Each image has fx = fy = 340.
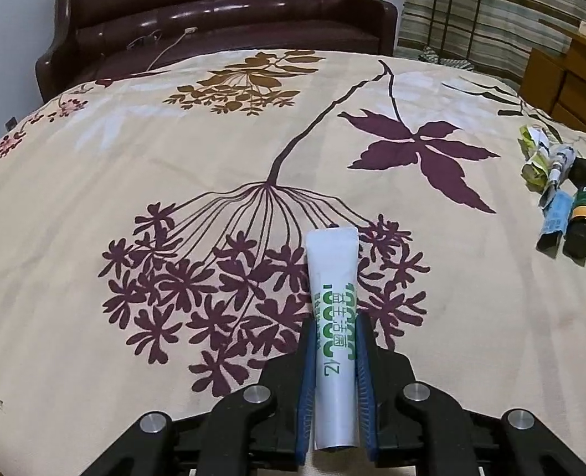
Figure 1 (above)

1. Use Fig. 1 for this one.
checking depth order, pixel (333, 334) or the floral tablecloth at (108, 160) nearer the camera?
pixel (333, 334)
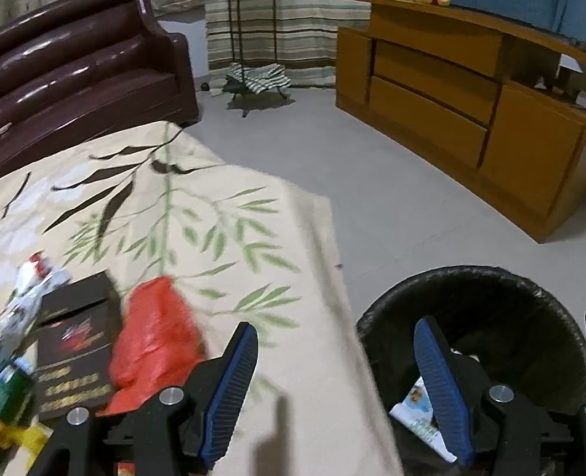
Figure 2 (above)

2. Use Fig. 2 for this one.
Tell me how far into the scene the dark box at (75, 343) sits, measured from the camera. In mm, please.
150
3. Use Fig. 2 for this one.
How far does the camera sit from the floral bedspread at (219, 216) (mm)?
247
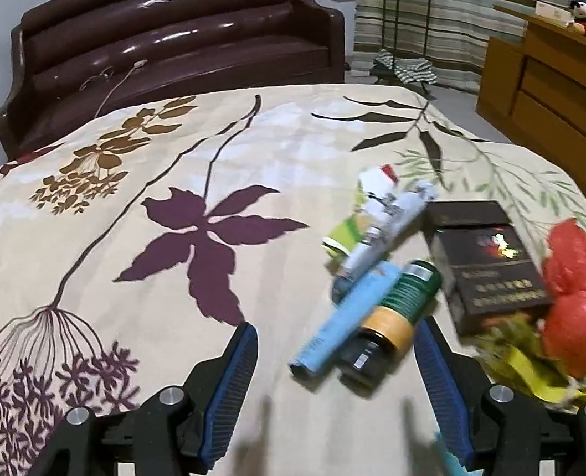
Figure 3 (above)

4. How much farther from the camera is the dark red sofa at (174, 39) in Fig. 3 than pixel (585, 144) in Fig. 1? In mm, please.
1363
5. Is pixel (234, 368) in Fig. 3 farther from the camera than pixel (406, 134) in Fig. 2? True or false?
False
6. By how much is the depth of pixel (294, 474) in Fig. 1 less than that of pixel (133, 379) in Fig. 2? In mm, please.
23
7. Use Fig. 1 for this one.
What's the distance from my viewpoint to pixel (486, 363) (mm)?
122
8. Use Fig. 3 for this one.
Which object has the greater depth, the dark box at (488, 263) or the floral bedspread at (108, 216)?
floral bedspread
